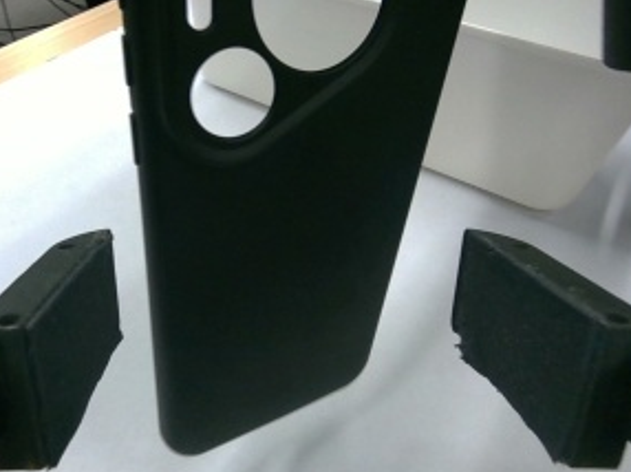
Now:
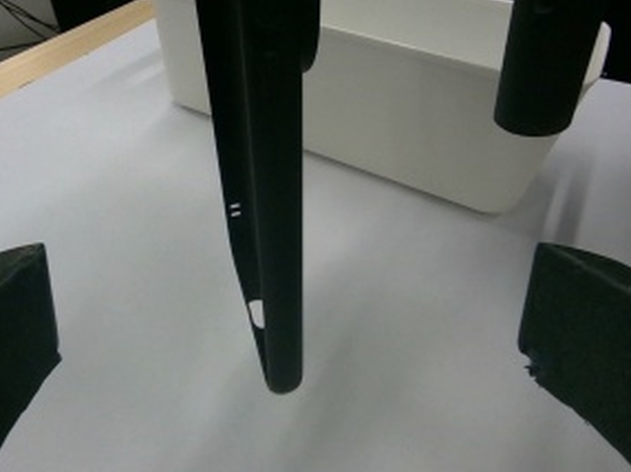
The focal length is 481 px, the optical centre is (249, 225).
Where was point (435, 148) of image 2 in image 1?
[487, 138]
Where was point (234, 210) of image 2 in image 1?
hidden
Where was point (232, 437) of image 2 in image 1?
[260, 440]
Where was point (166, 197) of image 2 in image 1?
hidden
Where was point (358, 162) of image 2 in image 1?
hidden
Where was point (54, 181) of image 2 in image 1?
[78, 159]
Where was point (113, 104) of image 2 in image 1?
hidden
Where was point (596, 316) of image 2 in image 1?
on the gripper
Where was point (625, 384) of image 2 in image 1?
on the gripper
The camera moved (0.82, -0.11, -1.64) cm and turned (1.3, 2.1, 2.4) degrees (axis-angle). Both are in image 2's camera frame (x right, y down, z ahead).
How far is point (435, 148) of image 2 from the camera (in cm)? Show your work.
In image 1: (487, 138)
Lens distortion: small
Without the rotation = (487, 138) rotated by (-1.3, -2.1, -2.4) degrees = (461, 141)
Disparity in x = 461 - 435 = 26 px
Pixels from centre = 461 - 249 = 212 px
Depth = (focal length · move right - pixels from centre · move ahead) / disparity = (481 · 0.82 - 212 · (-1.64)) / 26 = (394.42 - (-347.68)) / 26 = 742.1 / 26 = 28.5 cm
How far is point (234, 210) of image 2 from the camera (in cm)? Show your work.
In image 1: hidden, so can't triangulate
Depth ≈ 19.2 cm
